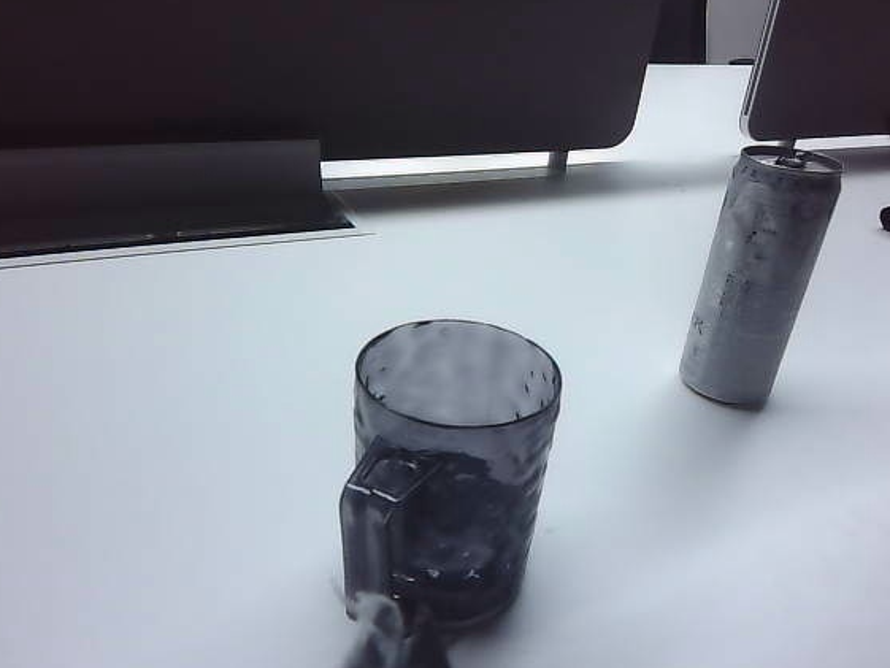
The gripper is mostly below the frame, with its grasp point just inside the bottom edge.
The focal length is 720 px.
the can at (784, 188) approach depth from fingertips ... 302 millimeters
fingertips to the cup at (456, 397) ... 213 millimeters
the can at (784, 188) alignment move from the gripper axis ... Right by 167 millimeters, down by 29 millimeters
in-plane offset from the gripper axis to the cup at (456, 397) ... Right by 1 millimeter, down by 88 millimeters
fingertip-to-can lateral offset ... Right by 167 millimeters
